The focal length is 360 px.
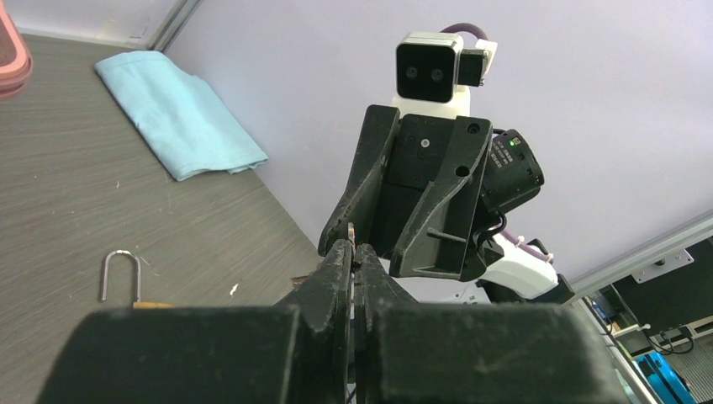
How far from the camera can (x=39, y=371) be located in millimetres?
370

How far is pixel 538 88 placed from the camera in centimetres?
68.5

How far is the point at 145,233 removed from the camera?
555 millimetres

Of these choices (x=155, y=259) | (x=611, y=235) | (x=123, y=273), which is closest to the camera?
(x=123, y=273)

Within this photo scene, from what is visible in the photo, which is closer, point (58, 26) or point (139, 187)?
point (139, 187)

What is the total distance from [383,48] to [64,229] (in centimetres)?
62.6

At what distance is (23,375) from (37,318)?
0.060 m

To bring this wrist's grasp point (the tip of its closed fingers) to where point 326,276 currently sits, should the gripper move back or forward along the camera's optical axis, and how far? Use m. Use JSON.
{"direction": "back", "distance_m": 0.050}

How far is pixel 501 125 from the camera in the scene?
28.53 inches

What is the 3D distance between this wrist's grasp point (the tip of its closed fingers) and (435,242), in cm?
7.7

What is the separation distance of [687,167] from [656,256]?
17.5 centimetres

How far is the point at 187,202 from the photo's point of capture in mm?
658

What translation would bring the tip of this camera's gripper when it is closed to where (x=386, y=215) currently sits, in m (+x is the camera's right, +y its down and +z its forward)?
(0.022, -0.011, 0.093)

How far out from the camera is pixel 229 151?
0.791 m

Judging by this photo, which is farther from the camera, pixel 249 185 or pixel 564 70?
pixel 249 185

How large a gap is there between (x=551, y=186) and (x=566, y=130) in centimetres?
11.2

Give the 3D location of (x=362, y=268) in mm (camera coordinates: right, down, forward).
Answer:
(2, 19, 106)

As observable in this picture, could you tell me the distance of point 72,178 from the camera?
51.9 centimetres

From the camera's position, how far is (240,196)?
785 millimetres

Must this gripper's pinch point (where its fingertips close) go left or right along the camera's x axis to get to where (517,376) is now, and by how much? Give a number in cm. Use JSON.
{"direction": "right", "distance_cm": 1.6}

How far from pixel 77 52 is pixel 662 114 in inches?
42.19

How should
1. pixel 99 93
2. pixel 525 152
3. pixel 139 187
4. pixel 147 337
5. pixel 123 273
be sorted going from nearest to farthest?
pixel 147 337
pixel 525 152
pixel 123 273
pixel 139 187
pixel 99 93

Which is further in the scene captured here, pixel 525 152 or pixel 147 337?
pixel 525 152

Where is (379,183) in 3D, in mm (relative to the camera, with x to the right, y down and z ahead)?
(15, -14, 235)

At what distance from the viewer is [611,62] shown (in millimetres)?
638

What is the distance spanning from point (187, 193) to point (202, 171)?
0.197ft

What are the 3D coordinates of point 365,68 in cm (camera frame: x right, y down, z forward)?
(1.9, -28.7, 76.6)
